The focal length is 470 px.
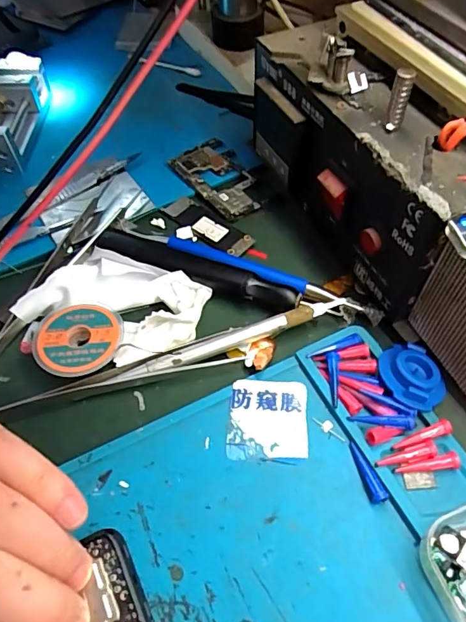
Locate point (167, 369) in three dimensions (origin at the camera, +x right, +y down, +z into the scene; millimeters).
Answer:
(-33, 29, 240)

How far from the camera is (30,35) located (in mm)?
449

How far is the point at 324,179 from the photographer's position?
245mm

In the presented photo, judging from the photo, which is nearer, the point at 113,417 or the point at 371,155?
the point at 371,155

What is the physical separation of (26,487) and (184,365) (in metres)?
0.094

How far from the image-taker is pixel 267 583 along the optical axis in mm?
188

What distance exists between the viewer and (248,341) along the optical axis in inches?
9.79

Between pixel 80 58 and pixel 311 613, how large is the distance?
0.460 m

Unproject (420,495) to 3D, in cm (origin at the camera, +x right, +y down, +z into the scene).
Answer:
(8.1, 7.9, 20.3)

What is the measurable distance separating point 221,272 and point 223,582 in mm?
151

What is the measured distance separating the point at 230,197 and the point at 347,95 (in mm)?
106

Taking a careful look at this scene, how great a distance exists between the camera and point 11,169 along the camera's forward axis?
0.336 meters

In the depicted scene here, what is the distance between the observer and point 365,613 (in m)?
0.180

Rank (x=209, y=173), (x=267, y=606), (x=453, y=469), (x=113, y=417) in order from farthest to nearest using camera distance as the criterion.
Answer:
1. (x=209, y=173)
2. (x=113, y=417)
3. (x=453, y=469)
4. (x=267, y=606)

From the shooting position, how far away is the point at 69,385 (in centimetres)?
23.6

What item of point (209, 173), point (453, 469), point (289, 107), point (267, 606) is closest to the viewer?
point (267, 606)

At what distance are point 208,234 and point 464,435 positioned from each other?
0.182 m

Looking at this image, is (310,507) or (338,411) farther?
(338,411)

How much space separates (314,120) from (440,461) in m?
0.174

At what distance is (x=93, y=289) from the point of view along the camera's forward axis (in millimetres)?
271

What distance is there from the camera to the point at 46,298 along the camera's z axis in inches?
10.36

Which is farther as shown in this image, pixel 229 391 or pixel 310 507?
pixel 229 391

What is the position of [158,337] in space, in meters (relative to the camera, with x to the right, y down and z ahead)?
(-0.039, 0.014, 0.250)
